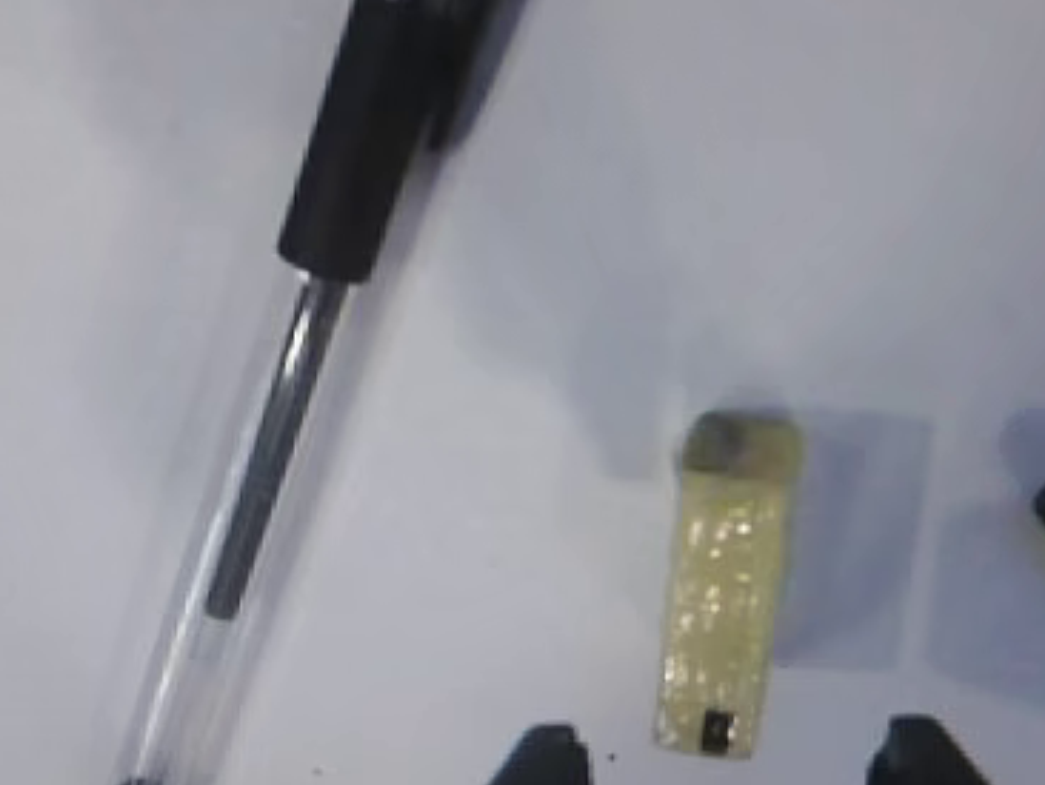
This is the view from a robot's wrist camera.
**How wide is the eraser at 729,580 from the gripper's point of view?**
1.2cm

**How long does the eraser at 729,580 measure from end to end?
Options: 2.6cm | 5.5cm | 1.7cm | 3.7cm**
3.7cm

